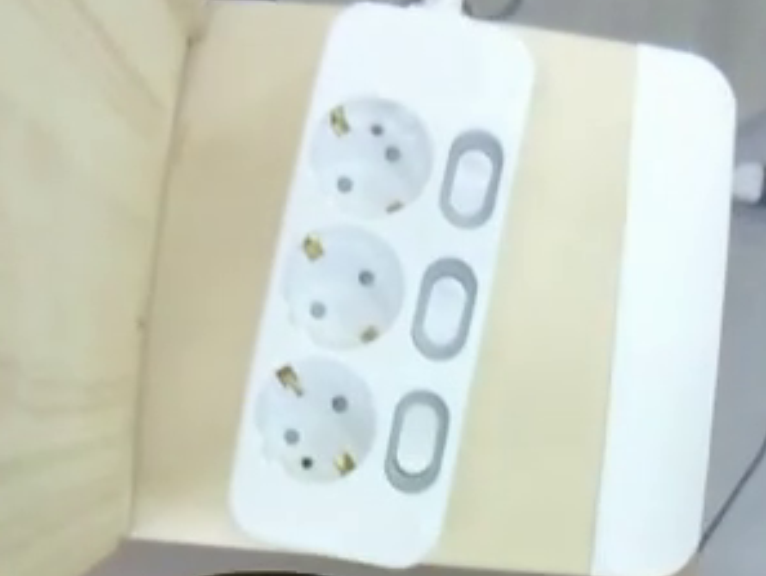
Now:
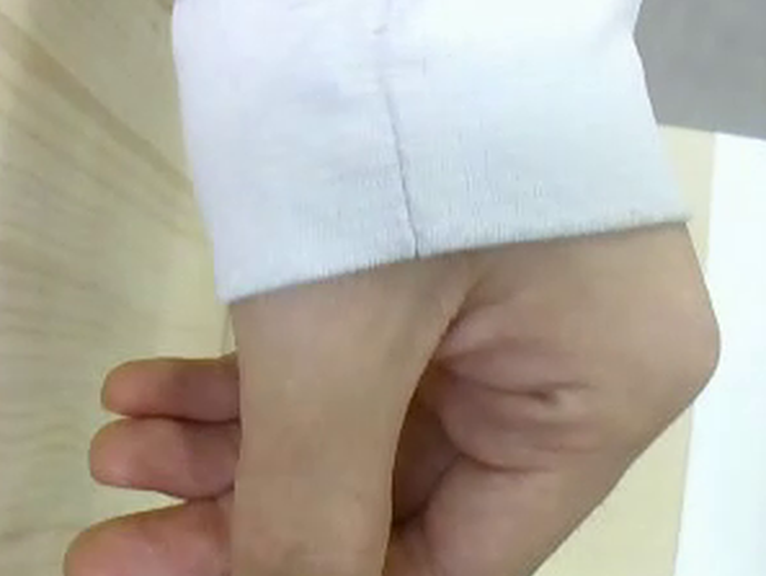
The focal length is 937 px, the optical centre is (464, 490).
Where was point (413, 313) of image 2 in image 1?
moved
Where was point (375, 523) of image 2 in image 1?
moved
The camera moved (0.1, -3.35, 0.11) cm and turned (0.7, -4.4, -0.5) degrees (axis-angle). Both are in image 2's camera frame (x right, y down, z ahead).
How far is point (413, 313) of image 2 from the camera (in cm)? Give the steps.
Match in image 1: it moved, so can't triangulate
Depth by eye ≈ 11.8 cm
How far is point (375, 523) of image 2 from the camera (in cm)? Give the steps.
Match in image 1: it moved, so can't triangulate
Depth by eye ≈ 12.5 cm
